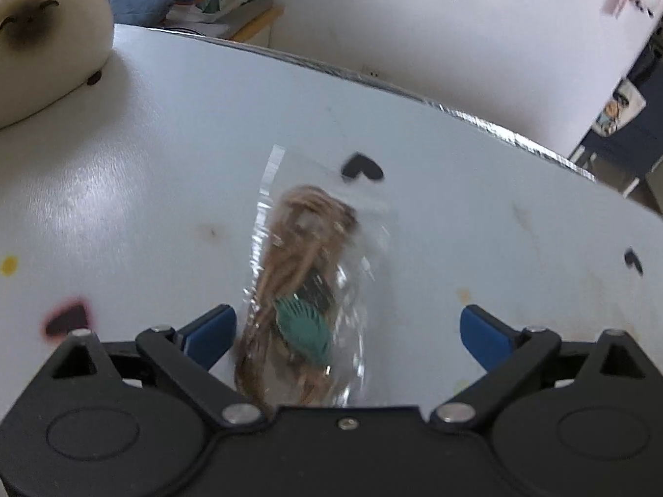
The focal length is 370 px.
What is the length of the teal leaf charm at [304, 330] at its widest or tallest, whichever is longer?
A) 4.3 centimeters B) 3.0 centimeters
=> B) 3.0 centimeters
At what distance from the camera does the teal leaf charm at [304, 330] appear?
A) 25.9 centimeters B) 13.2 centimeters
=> B) 13.2 centimeters
